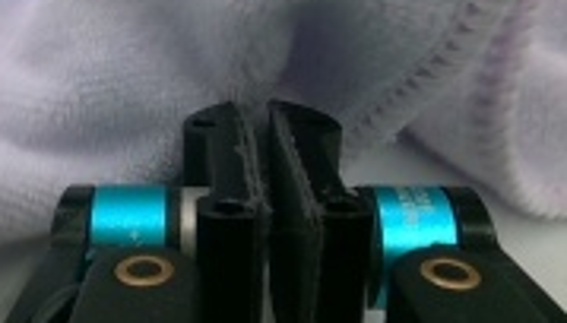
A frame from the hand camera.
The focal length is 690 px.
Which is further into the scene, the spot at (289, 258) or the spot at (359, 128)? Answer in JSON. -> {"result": "spot at (359, 128)"}
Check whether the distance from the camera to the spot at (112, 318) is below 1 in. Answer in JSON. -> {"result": false}
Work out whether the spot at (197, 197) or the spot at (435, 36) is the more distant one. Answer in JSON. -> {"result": "spot at (435, 36)"}
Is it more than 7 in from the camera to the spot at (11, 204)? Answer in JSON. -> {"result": false}
